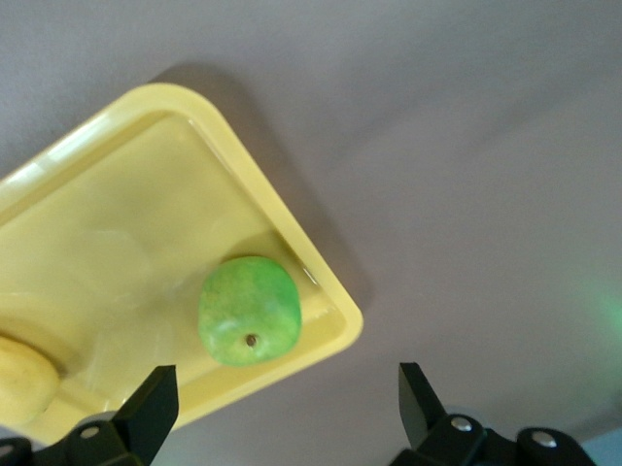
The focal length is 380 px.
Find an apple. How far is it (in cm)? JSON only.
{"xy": [249, 311], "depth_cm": 25.3}
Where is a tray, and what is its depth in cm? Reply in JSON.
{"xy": [117, 222], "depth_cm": 27.5}
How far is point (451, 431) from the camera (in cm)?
10.2
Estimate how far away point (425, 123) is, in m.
0.27
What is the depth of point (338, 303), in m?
0.31
